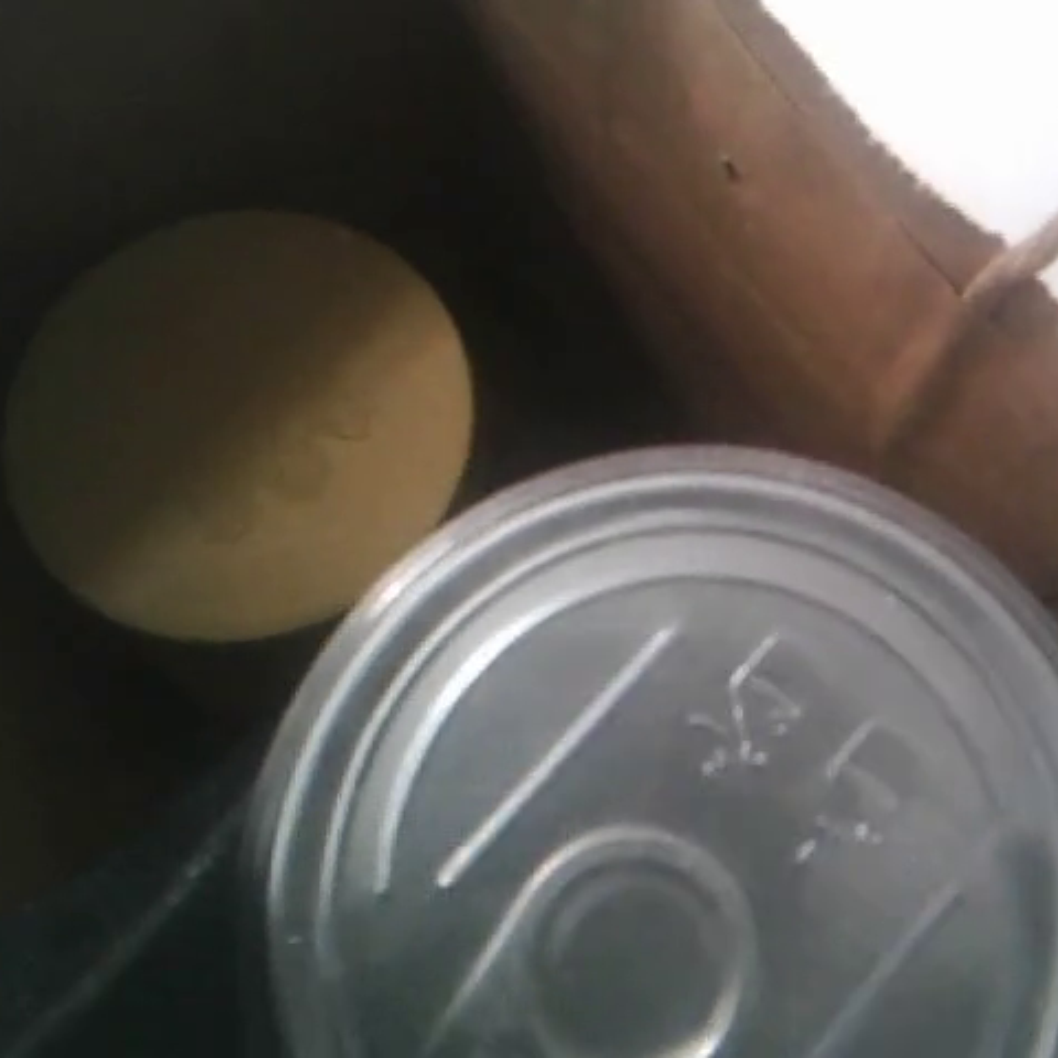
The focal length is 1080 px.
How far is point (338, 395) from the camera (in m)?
0.21
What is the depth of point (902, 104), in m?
0.43
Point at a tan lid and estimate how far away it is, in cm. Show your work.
Pixel: (243, 419)
Edges: (65, 584), (404, 263)
Size in the image = √((404 - 65)² + (584 - 263)²) = 467 px
Physical size ≈ 8.7 cm
Depth = focal length × physical size / size in the image = 1080 × 8.7 / 467 = 20.1 cm
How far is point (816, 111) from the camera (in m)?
0.13
